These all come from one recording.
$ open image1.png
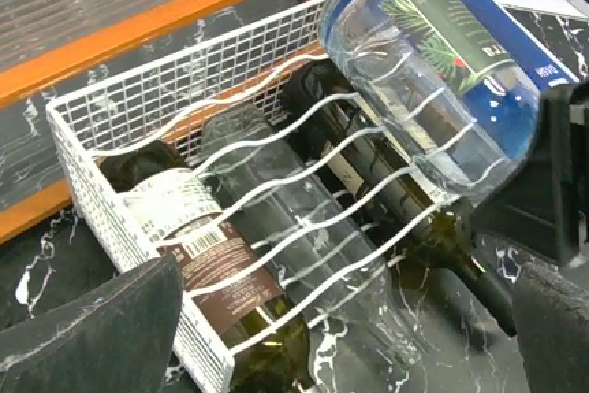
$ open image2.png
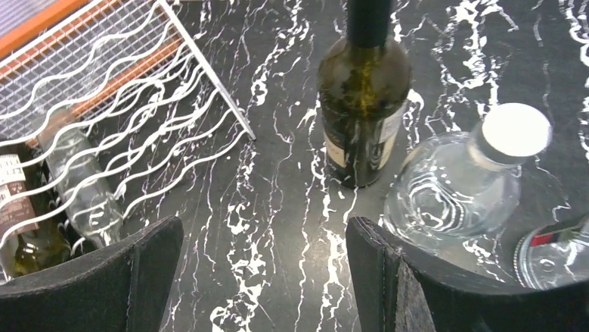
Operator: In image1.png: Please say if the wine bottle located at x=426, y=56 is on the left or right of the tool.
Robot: right
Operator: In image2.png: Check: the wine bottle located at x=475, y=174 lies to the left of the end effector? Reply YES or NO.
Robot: NO
